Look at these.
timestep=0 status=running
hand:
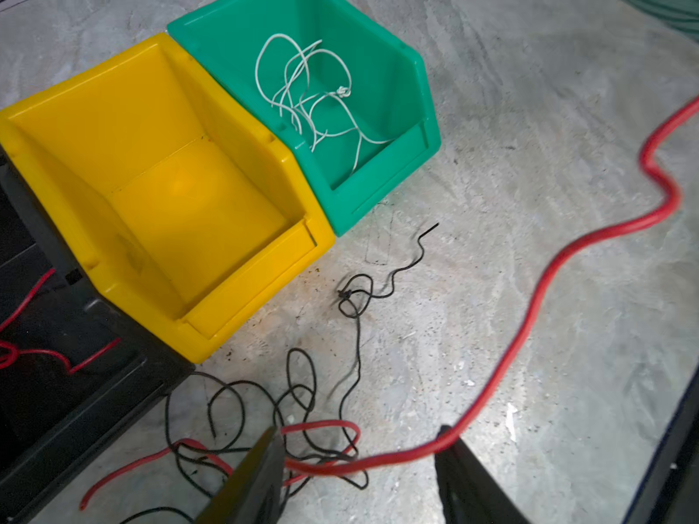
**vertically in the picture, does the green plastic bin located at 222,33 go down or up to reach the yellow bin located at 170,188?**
down

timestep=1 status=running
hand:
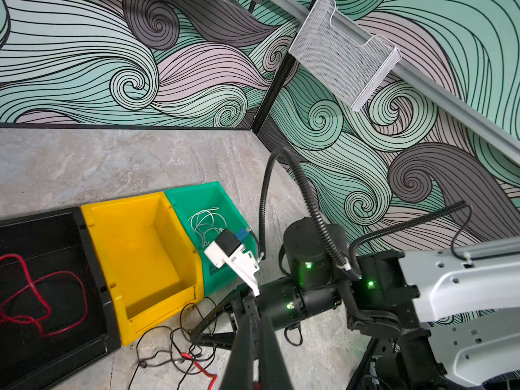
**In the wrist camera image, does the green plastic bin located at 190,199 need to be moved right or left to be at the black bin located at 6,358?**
left

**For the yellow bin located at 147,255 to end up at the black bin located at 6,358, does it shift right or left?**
left

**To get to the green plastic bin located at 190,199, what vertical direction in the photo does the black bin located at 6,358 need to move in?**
up

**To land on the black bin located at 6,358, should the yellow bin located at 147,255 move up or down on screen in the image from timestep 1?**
down

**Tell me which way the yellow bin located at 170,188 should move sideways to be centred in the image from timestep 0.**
right

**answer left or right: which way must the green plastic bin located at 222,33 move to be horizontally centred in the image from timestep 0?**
right

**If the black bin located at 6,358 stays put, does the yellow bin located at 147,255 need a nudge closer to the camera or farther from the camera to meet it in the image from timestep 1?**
closer

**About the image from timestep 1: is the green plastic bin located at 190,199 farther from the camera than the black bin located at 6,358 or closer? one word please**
farther

